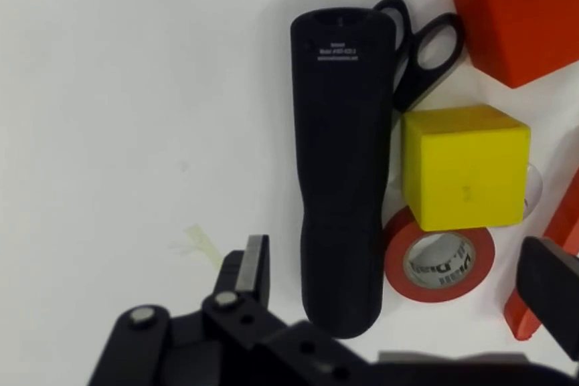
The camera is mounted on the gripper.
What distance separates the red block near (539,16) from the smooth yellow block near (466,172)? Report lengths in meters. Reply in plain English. Somewhere around 0.070m.
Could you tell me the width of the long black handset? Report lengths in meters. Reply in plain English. Close to 0.048m.
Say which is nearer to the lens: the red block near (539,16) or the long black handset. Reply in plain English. The red block is closest.
